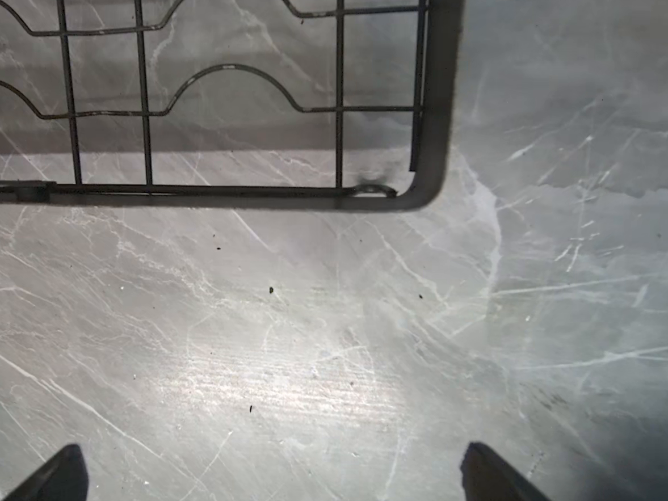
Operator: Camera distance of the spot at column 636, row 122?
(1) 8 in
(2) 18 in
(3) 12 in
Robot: (1)
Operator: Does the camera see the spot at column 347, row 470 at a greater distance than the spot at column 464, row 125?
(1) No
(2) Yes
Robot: (2)
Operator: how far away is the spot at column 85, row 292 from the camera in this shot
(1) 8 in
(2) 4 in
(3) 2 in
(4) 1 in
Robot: (1)
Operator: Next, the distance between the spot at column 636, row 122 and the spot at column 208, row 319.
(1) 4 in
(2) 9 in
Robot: (2)
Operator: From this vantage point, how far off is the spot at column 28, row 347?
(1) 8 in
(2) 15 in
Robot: (1)
